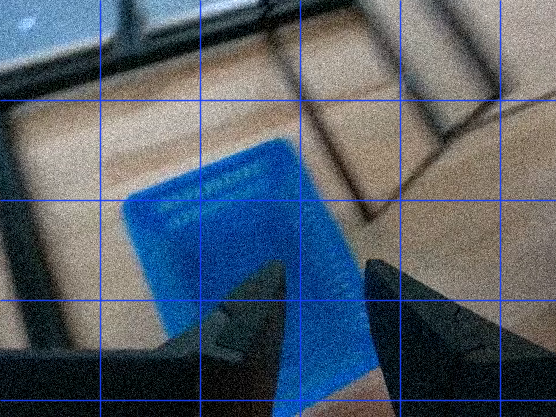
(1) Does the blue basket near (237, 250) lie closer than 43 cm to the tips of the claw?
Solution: Yes.
